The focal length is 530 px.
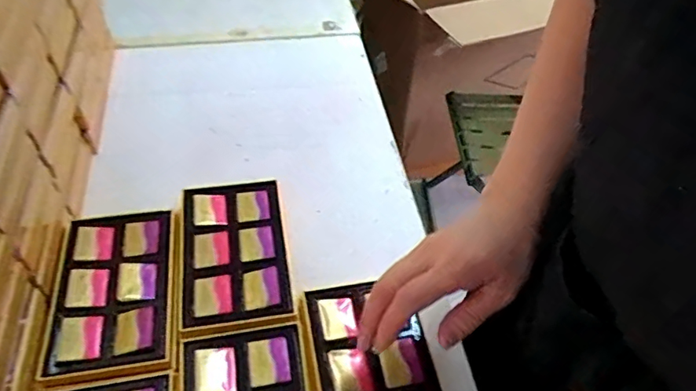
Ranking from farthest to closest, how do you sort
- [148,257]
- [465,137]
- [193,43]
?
[465,137] → [193,43] → [148,257]

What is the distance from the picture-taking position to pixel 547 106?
384 millimetres

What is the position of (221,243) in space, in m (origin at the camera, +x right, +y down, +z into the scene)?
(-0.122, 0.046, 0.514)

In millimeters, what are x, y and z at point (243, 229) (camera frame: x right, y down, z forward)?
(-104, 34, 526)

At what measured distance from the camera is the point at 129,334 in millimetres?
448

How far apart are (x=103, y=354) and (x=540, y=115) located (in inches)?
15.52

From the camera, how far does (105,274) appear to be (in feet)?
1.580

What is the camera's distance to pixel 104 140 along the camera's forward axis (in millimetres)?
651

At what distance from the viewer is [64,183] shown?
533 mm

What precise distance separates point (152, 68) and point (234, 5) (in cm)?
39.8

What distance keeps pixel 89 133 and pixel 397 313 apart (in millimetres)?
465

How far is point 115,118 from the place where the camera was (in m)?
0.672

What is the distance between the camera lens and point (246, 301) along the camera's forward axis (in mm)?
477

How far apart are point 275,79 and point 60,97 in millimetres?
285

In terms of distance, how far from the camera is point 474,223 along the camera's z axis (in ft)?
1.228

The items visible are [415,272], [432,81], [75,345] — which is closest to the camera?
[415,272]

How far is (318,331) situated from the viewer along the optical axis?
458mm

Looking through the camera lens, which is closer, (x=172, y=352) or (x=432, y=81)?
(x=172, y=352)

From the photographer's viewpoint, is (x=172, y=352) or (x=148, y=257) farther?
(x=148, y=257)

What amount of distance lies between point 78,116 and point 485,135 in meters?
0.945

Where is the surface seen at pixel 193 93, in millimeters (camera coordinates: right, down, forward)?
(-205, -135, 706)

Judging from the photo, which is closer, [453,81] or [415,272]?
[415,272]

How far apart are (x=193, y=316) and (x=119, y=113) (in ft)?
1.109
